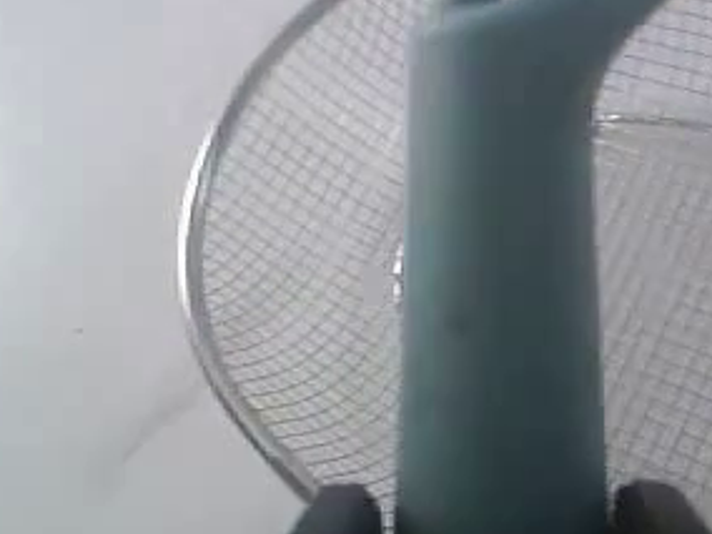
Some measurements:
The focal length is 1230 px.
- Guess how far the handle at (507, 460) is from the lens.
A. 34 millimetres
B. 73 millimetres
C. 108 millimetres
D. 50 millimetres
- C
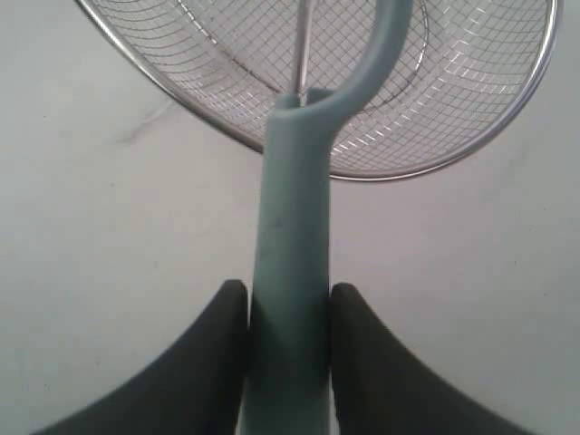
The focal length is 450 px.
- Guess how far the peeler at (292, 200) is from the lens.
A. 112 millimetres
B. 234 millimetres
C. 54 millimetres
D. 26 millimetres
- A
